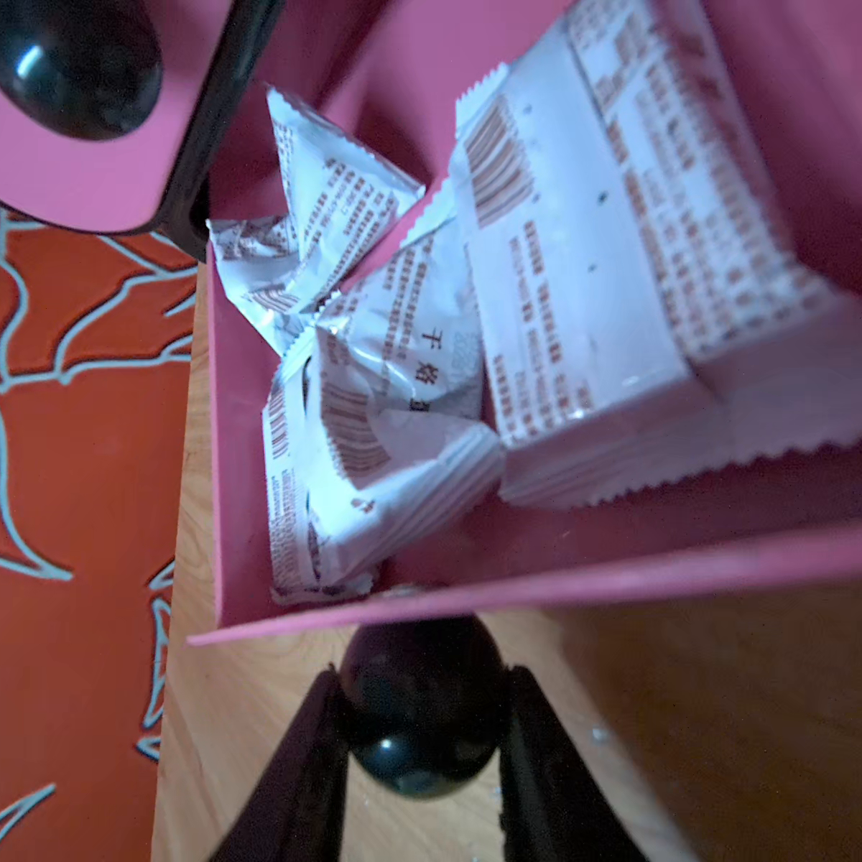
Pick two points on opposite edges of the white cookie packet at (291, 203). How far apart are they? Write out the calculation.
Real span ≈ 6.2 cm
Edges: (222, 282), (351, 137)
Span in pixels = √((351 - 222)² + (282 - 137)²) = 194 px
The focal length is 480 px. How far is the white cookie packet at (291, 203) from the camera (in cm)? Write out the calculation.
Distance = focal length · real span / span in pixels = 480 · 6.2 / 194 = 15.3 cm
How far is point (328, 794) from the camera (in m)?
0.076
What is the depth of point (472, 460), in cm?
9.3
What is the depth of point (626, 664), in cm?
9.2
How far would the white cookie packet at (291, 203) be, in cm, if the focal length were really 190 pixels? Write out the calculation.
Distance = focal length · real span / span in pixels = 190 · 6.2 / 194 = 6.1 cm
